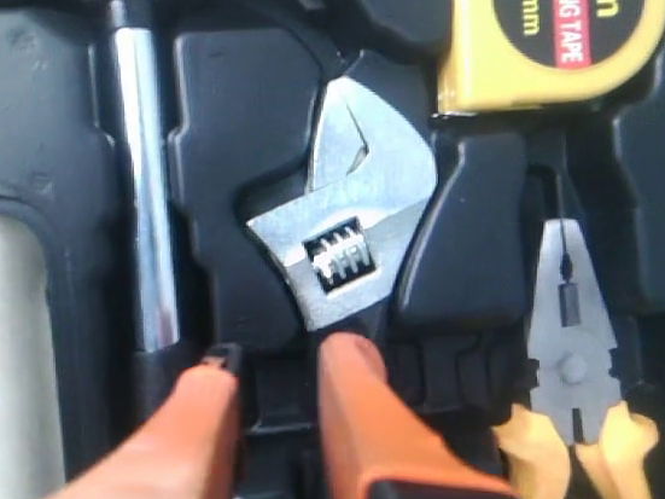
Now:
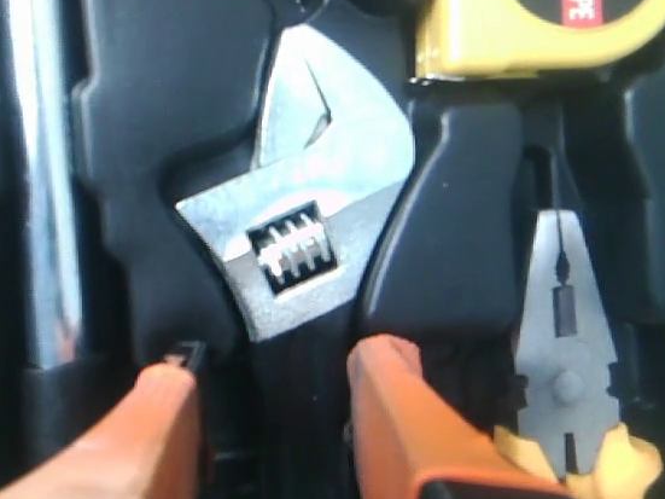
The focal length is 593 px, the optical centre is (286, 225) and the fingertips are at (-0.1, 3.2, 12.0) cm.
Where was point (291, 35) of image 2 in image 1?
[335, 85]
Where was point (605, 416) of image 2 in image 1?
[607, 394]
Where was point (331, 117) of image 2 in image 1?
[368, 149]
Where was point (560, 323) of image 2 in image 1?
[566, 315]
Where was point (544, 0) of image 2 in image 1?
[540, 48]
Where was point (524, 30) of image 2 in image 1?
[523, 73]
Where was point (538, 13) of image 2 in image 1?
[535, 59]
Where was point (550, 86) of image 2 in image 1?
[552, 115]
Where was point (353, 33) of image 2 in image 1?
[384, 80]
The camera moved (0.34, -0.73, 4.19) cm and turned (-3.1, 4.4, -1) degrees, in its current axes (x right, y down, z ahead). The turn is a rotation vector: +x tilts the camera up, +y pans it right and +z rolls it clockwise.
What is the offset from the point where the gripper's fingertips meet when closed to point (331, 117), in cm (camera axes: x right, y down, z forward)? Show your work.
Same point in image 1: (368, 149)
Lens distortion: small
Corrected for the turn = (368, 149) rotated by (3.1, -4.4, 1) degrees = (324, 118)
Shift in x = 324 - 331 = -7 px, too small to triangulate
Depth ≈ 11.6 cm
Right of the camera = (x - centre x) * depth / focal length = (331 - 286) * 11.6 / 593 = 0.9 cm
Down from the camera = (y - centre y) * depth / focal length = (117 - 225) * 11.6 / 593 = -2.1 cm
From the fingertips = (right, down, depth) - fingertips = (0.9, -2.1, 11.6) - (-0.1, 3.2, 12.0) = (1.0, -5.3, -0.4) cm
Between the fingers? no
